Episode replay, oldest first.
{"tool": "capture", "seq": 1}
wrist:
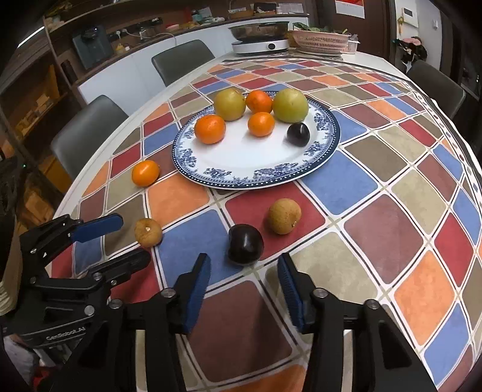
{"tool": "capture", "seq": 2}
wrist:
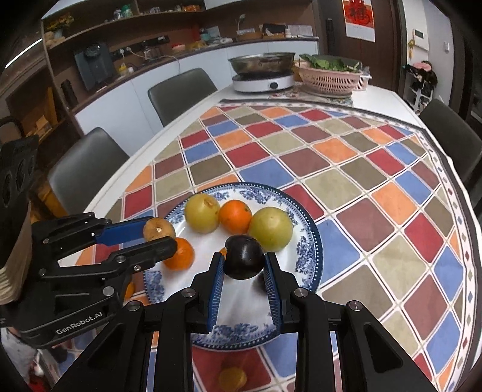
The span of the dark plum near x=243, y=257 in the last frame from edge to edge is 2.5 cm.
